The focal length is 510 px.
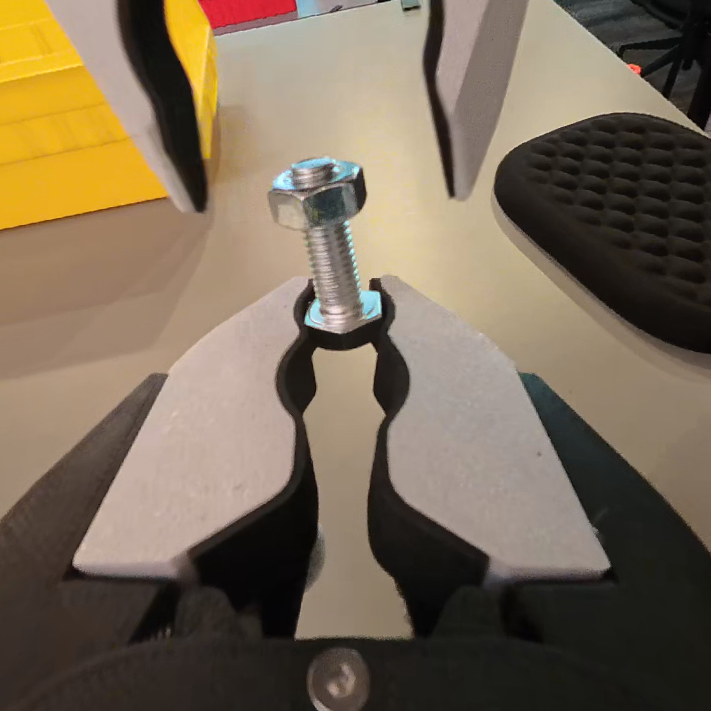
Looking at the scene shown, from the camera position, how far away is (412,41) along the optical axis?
487 millimetres

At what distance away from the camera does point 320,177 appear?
0.299 ft

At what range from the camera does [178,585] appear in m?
0.06

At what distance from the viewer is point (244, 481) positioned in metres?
0.07

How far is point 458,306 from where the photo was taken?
275 mm

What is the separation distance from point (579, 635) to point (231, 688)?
1.47 inches

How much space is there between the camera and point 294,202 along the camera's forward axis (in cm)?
9.0

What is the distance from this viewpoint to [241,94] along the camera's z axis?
1.521ft

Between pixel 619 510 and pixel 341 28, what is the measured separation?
59.3cm

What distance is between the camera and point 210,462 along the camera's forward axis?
0.252 feet

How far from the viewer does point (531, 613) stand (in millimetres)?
61

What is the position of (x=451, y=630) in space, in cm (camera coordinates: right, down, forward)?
(1.0, 3.0, 5.8)

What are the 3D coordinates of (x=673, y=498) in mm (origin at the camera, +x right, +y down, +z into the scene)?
(121, 54, 204)

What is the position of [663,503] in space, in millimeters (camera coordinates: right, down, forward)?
(42, 20, 73)
